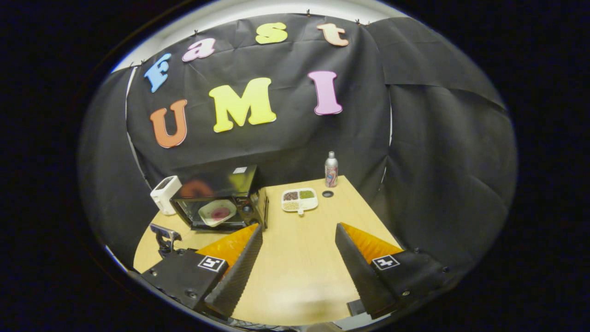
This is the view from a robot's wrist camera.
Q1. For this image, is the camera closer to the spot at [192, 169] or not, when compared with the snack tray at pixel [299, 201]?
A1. no

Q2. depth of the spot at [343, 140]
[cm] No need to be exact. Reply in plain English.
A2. In this image, the depth of the spot at [343, 140] is roughly 85 cm.

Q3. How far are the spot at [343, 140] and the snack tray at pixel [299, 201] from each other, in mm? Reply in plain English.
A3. The distance separating the spot at [343, 140] and the snack tray at pixel [299, 201] is roughly 497 mm.

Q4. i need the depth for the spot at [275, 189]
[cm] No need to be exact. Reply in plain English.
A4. In this image, the depth of the spot at [275, 189] is roughly 79 cm.

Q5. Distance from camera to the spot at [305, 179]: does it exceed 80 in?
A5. no

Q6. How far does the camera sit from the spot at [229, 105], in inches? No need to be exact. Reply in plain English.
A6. Along the camera's viewing axis, the spot at [229, 105] is 27 in out.

